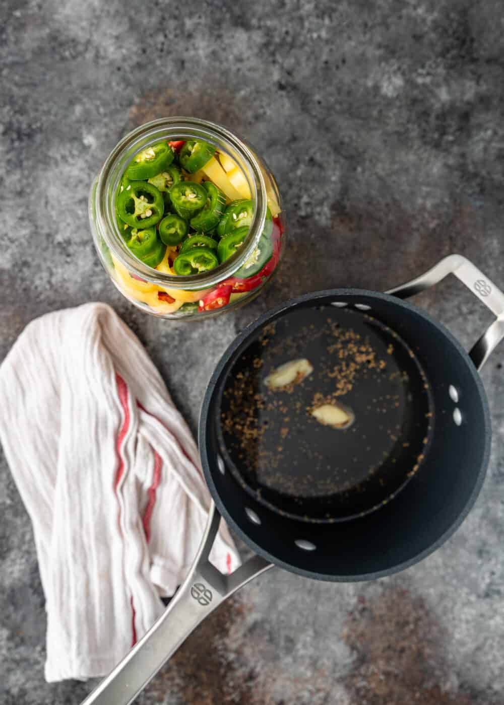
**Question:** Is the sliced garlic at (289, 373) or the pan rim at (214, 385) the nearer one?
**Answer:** the pan rim

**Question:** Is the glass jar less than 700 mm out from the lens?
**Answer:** yes

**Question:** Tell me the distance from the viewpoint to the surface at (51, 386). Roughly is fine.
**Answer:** about 610 mm

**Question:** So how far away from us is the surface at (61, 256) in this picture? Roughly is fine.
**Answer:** about 615 mm

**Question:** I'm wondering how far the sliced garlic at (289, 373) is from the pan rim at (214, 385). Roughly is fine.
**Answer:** about 106 mm

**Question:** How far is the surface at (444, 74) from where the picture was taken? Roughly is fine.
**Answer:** about 615 mm

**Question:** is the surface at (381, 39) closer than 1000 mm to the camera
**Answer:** yes

